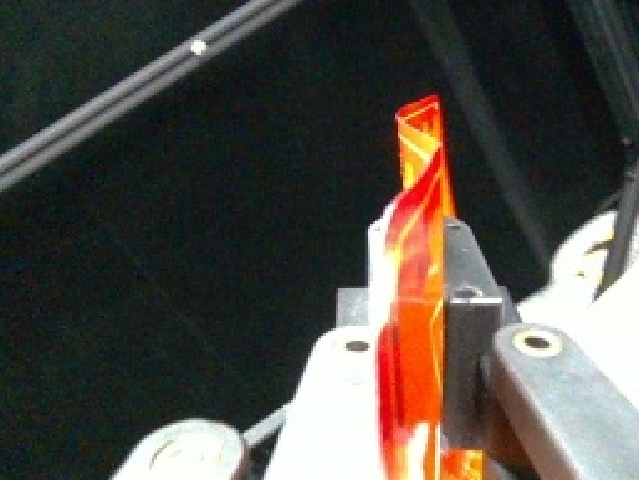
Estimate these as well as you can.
Looking at this photo, would you say the surface at (210, 11) is nearer to the camera than the surface at (578, 103)? (Y/N)

Y

what depth is the surface at (461, 48) at

116.2 cm

Can you tell if the surface at (120, 88) is more than 70 cm away from the camera? (Y/N)

Y

What distance is the surface at (399, 108) from the camera at?

114.7 cm

What distance is the surface at (326, 63) from the camera at?

107.6 cm

